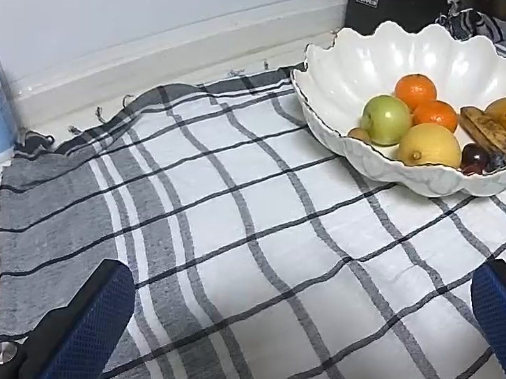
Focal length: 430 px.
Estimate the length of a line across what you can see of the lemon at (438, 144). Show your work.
Actual size ≈ 5.3 cm
Opposite edges: (398, 142), (460, 146)
Size in the image = √((460 − 398)² + (146 − 142)²) = 62 px
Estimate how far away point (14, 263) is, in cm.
30.0
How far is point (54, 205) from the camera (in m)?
0.37
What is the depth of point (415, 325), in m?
0.27
